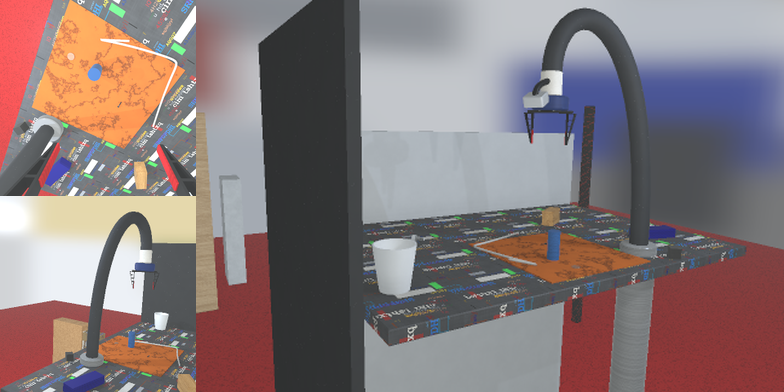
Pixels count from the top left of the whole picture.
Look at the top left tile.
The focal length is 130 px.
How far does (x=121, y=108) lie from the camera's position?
0.39 m

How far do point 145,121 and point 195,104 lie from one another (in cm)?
15.0

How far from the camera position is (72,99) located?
38.9 centimetres

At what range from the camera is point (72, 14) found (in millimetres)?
306

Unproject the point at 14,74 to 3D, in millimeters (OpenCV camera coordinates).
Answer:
(-843, -232, 1371)

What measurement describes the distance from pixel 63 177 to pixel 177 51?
58.7cm

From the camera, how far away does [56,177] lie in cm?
49.0

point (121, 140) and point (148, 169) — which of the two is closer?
point (121, 140)

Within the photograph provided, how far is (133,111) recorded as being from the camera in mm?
388

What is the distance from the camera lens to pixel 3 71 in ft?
4.48

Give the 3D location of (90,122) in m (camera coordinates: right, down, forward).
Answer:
(-0.024, 0.078, 0.416)

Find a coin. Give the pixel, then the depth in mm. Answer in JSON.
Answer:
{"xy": [71, 56], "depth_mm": 341}

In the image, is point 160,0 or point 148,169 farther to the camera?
point 148,169

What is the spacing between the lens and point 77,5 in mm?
299

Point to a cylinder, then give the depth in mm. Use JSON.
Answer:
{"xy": [95, 72], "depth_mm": 285}

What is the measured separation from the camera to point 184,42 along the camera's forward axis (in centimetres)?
30.8

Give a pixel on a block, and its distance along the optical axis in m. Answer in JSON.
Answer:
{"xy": [21, 128], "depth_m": 0.416}

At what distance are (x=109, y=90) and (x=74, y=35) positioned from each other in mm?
165

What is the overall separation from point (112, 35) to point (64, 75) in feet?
0.54
